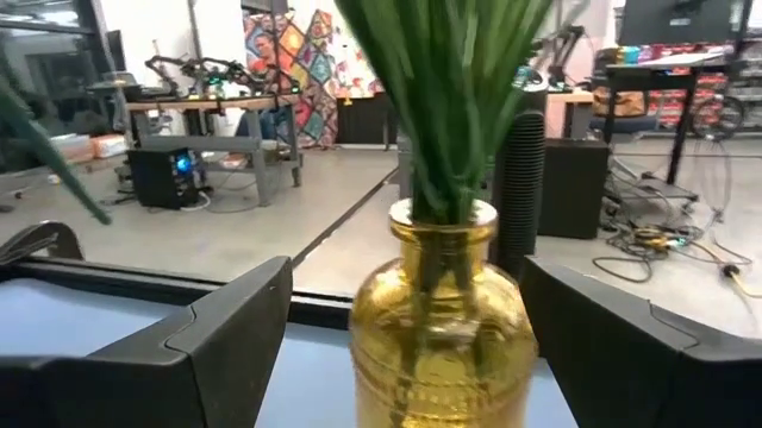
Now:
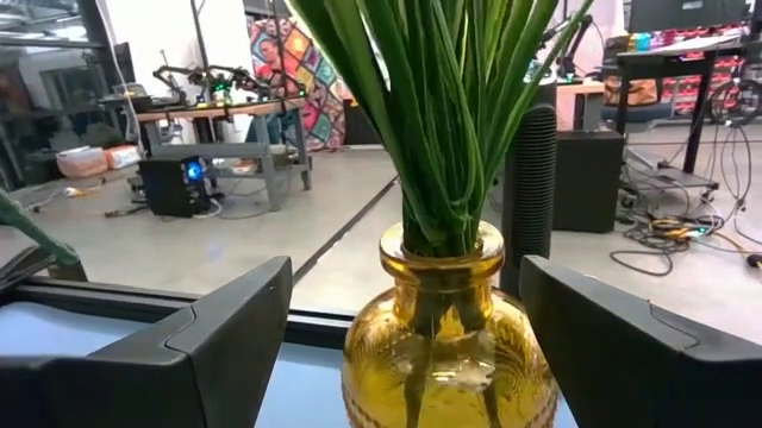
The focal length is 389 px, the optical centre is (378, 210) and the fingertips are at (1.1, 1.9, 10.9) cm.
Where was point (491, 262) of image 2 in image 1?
[484, 230]
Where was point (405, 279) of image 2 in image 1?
[409, 243]
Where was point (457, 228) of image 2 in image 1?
[457, 200]
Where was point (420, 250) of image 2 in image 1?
[424, 219]
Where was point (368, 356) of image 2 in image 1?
[374, 313]
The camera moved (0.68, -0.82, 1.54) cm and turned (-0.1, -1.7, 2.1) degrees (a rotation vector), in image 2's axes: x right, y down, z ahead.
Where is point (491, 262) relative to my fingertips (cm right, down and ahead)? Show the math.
Same point in image 1: (484, 230)
Lens distortion: small
Without the rotation = (484, 230) rotated by (0.1, 1.7, -2.1) degrees = (497, 225)
Shift in y = 225 − 262 = -37 px
Pixels from centre = 225 − 210 = 15 px
Depth = (focal length × move down − pixels from centre × move ahead) / shift = (389 × (-0.82) − 15 × 1.54) / (-37) = (-318.98 − 23.1) / (-37) = -342.08 / (-37) = 9.2 cm
Right of the camera = (x − centre x) × depth / focal length = (491 − 378) × 9.2 / 389 = 2.7 cm
Down from the camera = (y − centre y) × depth / focal length = (262 − 210) × 9.2 / 389 = 1.2 cm
From the fingertips = (right, down, depth) − fingertips = (2.7, 1.2, 9.2) − (1.1, 1.9, 10.9) = (1.6, -0.7, -1.7) cm
Between the fingers? maybe
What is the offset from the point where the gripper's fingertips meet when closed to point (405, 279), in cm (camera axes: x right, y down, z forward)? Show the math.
Same point in image 1: (409, 243)
Lens distortion: small
Without the rotation = (409, 243) rotated by (0.1, 1.7, -2.1) degrees = (422, 241)
Shift in y = 241 − 279 = -38 px
Pixels from centre = 241 − 210 = 31 px
Depth = (focal length × move down − pixels from centre × move ahead) / shift = (389 × (-0.82) − 31 × 1.54) / (-38) = (-318.98 − 47.74) / (-38) = -366.72 / (-38) = 9.7 cm
Right of the camera = (x − centre x) × depth / focal length = (405 − 378) × 9.7 / 389 = 0.7 cm
Down from the camera = (y − centre y) × depth / focal length = (279 − 210) × 9.7 / 389 = 1.7 cm
From the fingertips = (right, down, depth) − fingertips = (0.7, 1.7, 9.7) − (1.1, 1.9, 10.9) = (-0.4, -0.2, -1.2) cm
Between the fingers? yes
